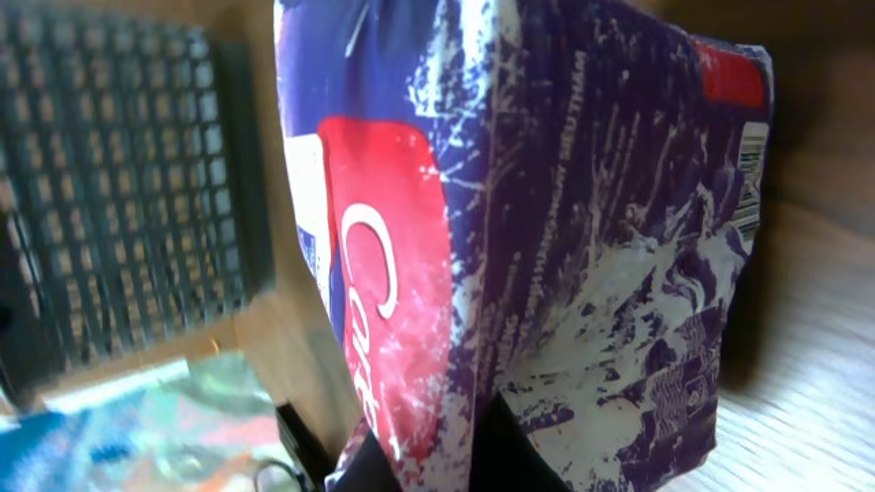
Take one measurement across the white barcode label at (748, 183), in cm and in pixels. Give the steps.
Actual size ≈ 3.2 cm
Edge pixels: (743, 239), (755, 122)
Size in pixels = √((755 − 743)² + (239 − 122)²) = 118 px
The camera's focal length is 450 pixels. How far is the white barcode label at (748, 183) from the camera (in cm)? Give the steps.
Depth = focal length × actual size / size in pixels = 450 × 3.2 / 118 = 12.2 cm
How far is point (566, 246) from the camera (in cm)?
7.5
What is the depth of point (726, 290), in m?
0.126
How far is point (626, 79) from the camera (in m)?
0.077
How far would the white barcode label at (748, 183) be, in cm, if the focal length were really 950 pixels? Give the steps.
Depth = focal length × actual size / size in pixels = 950 × 3.2 / 118 = 25.8 cm
